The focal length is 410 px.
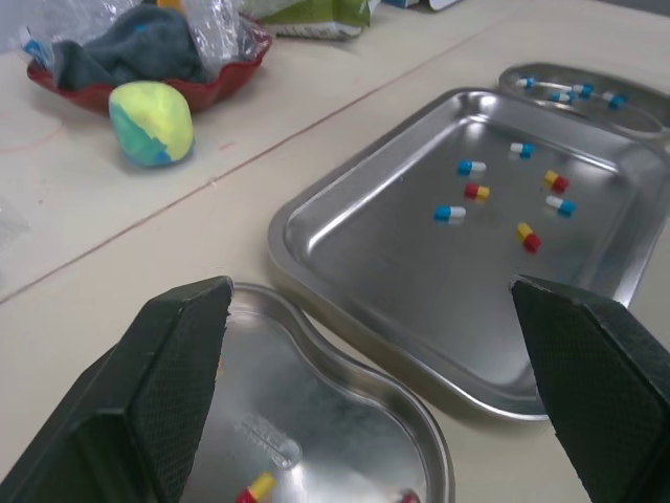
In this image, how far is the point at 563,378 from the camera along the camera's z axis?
0.08m

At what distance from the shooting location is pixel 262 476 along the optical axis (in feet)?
0.62

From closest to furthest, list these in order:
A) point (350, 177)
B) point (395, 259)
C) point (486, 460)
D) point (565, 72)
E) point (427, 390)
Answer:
point (486, 460), point (427, 390), point (395, 259), point (350, 177), point (565, 72)

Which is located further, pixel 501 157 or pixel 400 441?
pixel 501 157

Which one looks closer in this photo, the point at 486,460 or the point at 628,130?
the point at 486,460

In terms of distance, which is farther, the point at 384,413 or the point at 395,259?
the point at 395,259

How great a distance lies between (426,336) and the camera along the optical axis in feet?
0.78

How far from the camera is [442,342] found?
236 mm

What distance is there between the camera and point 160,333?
0.07 m

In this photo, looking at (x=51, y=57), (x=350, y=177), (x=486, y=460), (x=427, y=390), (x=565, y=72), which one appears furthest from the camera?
(x=565, y=72)

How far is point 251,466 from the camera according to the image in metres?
0.19

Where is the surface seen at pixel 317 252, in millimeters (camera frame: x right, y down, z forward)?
(-13, -3, 286)

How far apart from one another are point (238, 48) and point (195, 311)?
15.26 inches

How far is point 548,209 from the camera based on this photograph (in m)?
0.32

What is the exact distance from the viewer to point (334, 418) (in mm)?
208

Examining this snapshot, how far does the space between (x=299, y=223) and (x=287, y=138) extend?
13.3cm

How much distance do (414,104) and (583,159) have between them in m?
0.17

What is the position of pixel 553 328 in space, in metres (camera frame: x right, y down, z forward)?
(0.044, 0.015, 0.083)

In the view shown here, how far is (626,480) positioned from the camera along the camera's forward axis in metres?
0.06

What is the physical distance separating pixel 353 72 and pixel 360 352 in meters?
0.37

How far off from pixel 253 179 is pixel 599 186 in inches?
11.37

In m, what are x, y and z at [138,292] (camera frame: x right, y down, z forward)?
(-0.126, 0.023, 0.260)

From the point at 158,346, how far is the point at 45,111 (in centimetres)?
47.0
